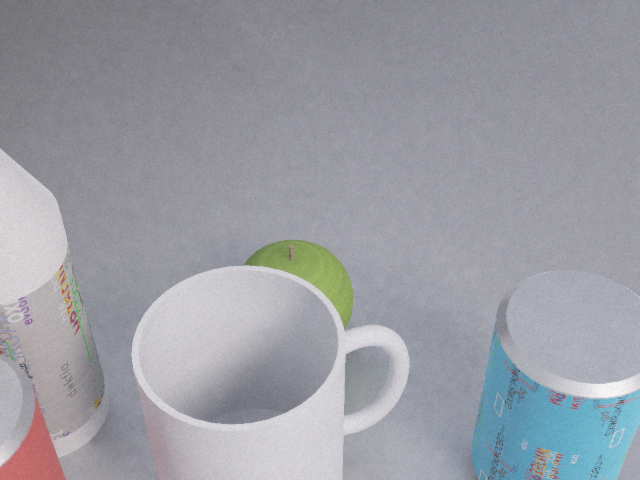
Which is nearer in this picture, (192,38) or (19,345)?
(19,345)

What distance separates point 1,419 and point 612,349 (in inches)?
10.08

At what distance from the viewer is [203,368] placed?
0.469 meters

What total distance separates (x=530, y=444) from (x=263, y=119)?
36.5 centimetres

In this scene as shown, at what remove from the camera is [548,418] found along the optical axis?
401 mm

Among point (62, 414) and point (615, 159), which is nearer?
point (62, 414)

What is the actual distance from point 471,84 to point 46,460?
46.6 cm

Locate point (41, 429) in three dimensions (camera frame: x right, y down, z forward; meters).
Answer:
(-0.117, 0.080, 0.391)

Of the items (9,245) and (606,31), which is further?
(606,31)

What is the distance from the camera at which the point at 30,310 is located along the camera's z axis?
1.361ft

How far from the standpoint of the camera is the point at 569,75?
74.3cm

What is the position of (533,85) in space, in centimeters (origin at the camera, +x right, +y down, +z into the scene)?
(16.9, -12.2, 73.3)

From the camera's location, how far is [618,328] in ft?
1.334

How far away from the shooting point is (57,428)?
0.472 metres

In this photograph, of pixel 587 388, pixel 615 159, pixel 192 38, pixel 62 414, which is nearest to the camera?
pixel 587 388

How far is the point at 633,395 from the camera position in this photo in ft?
1.278

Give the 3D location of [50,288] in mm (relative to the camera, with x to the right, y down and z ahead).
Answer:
(-121, 22, 418)

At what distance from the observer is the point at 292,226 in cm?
61.6

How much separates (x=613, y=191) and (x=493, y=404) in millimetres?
267

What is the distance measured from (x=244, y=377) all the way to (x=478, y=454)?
4.96 inches

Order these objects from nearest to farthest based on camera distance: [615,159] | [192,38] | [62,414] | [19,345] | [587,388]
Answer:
1. [587,388]
2. [19,345]
3. [62,414]
4. [615,159]
5. [192,38]

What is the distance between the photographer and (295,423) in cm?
37.6

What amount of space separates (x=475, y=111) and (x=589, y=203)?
4.90 inches
